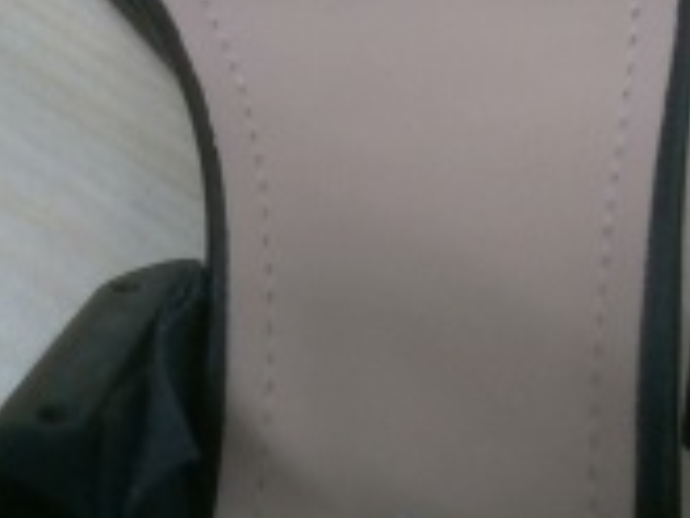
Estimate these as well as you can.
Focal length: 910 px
- camera range to the point at (140, 81) (inches): 5.0
- camera range to the pink insole at (424, 77) (inches): 3.4
- camera range to the point at (106, 110) (inches): 5.0
- camera range to the point at (311, 277) (inches): 3.4
- camera range to the point at (202, 227) (inches): 5.1
